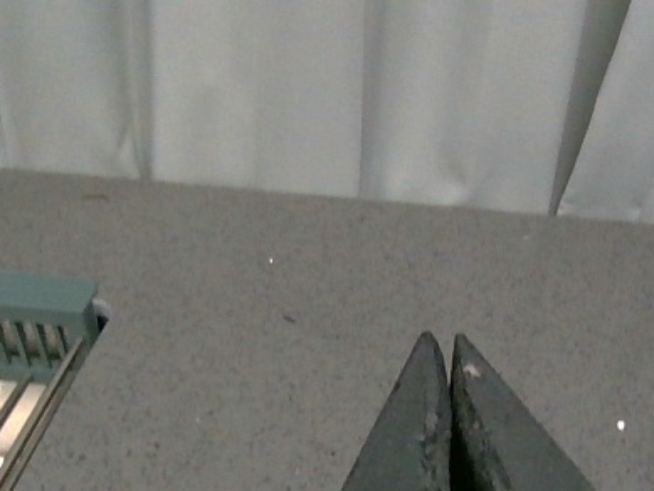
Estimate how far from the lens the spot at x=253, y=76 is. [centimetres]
Maybe 60.3 cm.
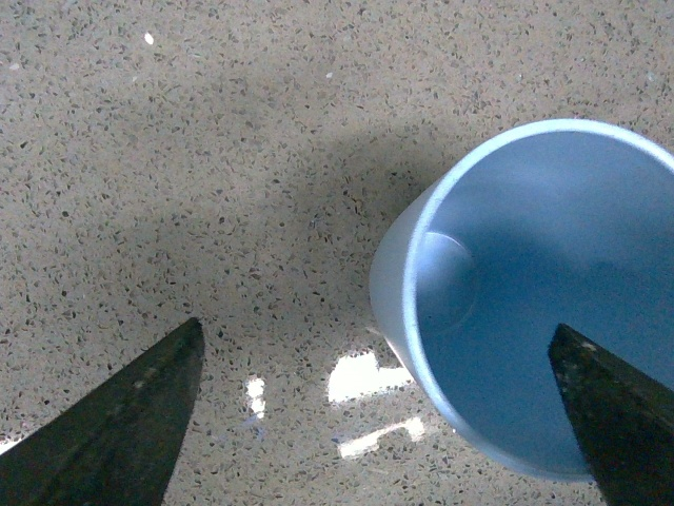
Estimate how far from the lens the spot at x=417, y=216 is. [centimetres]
Maybe 8.8 cm.
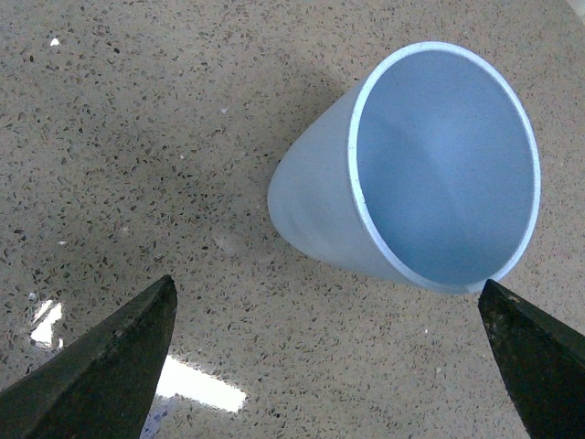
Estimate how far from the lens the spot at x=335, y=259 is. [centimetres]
Maybe 13.5 cm.
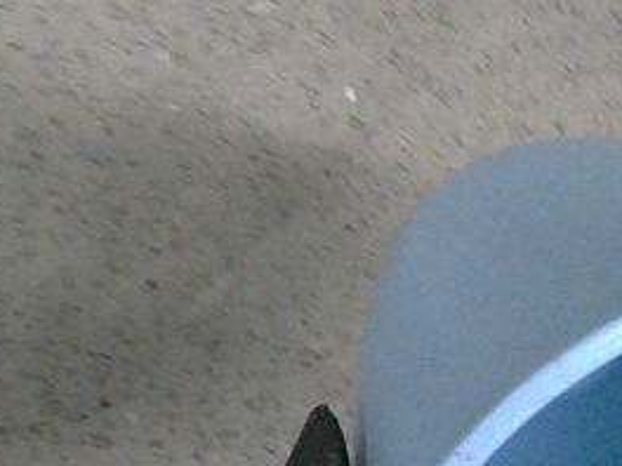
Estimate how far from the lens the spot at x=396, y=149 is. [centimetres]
Maybe 28.9 cm.
